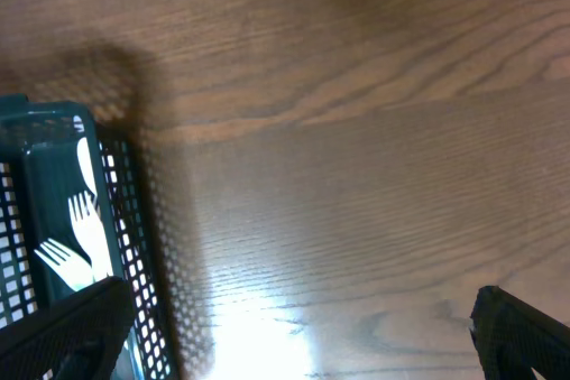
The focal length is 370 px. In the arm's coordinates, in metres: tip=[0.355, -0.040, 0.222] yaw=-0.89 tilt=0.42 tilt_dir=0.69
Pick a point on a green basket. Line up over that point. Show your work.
Green basket: at (12, 173)
Going straight down, the gripper lands at: (301, 212)
Offset right in the picture ≈ -0.250 m
Offset up in the picture ≈ 0.033 m
Picture right, in the arm's axes = (cos(yaw), sin(yaw)) = (cos(-0.89), sin(-0.89)) = (0.629, -0.777)
Picture up, in the arm's axes = (-sin(yaw), cos(yaw)) = (0.777, 0.629)
Move = offset right × picture right + offset up × picture up = -0.250 × (0.629, -0.777) + 0.033 × (0.777, 0.629) = (-0.132, 0.215) m
New position = tip + move = (0.355, -0.040) + (-0.132, 0.215) = (0.223, 0.175) m
Distance to move = √((-0.132)² + 0.215²) = 0.252 m
Already lined up (within 0.02 m)? 0.252 ≥ 0.02, so no
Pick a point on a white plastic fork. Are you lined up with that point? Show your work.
White plastic fork: at (64, 261)
Going straight down, the gripper lands at: (301, 212)
Offset right in the picture ≈ -0.207 m
Offset up in the picture ≈ -0.045 m
Picture right, in the arm's axes = (cos(yaw), sin(yaw)) = (cos(-0.89), sin(-0.89)) = (0.629, -0.777)
Picture up, in the arm's axes = (-sin(yaw), cos(yaw)) = (0.777, 0.629)
Move = offset right × picture right + offset up × picture up = -0.207 × (0.629, -0.777) + (-0.045) × (0.777, 0.629) = (-0.165, 0.133) m
New position = tip + move = (0.355, -0.040) + (-0.165, 0.133) = (0.190, 0.093) m
Distance to move = √((-0.165)² + 0.133²) = 0.212 m
Lined up (within 0.02 m)? 0.212 ≥ 0.02, so no
